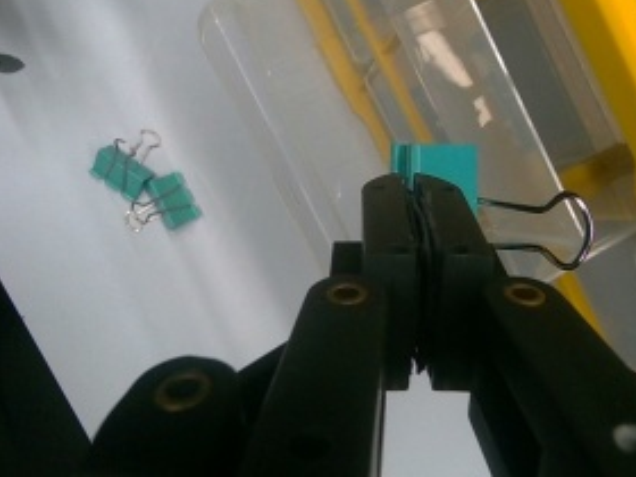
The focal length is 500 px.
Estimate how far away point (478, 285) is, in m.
0.082
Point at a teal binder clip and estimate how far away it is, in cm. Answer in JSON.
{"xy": [446, 162], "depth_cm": 14.3}
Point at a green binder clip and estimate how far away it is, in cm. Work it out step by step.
Pixel: (171, 207)
Opposite edges: (125, 223), (188, 191)
Apparent span = sqrt((188 - 125)^2 + (223 - 191)^2) = 71 px
Real span ≈ 5.8 cm
Distance = focal length * real span / apparent span = 500 * 5.8 / 71 = 40.8 cm
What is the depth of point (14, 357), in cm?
47.6
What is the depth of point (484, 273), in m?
0.082
